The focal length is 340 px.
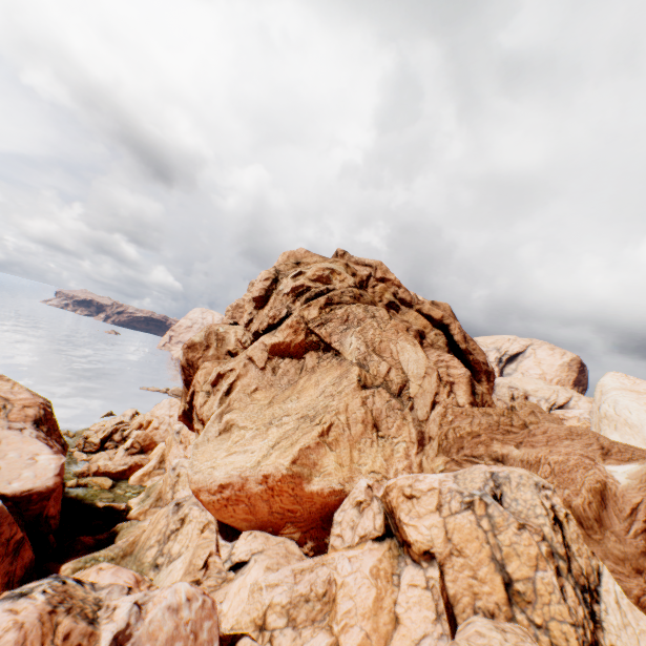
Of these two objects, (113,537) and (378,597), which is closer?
(378,597)

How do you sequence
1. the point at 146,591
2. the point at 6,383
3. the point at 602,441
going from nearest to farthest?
the point at 146,591, the point at 602,441, the point at 6,383

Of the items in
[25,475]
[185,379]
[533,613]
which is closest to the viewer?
[533,613]

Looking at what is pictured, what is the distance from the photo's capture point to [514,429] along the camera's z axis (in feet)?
86.8

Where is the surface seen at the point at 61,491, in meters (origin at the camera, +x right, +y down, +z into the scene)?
(-22.90, 14.78, 29.11)

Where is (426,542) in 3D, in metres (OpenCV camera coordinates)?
(5.51, 11.70, 17.86)

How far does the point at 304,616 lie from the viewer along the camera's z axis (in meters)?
15.9

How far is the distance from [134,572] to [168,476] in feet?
59.9

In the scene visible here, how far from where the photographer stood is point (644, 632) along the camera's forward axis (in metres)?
16.1

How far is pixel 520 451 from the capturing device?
22.7 m

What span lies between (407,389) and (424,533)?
40.9ft

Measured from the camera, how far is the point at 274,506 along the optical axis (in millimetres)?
22851

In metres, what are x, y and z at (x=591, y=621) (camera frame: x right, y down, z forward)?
(12.92, 14.38, 16.25)

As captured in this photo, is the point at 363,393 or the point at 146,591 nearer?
the point at 146,591

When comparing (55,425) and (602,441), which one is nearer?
(602,441)

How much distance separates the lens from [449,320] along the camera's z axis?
38.9m

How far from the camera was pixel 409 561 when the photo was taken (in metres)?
18.3

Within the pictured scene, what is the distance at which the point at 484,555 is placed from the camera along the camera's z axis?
17.2 m

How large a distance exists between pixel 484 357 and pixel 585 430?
67.9 feet

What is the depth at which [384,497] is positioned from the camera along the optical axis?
841 inches

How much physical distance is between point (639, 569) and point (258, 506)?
2107cm

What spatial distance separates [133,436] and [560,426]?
182ft

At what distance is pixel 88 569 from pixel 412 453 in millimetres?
23808
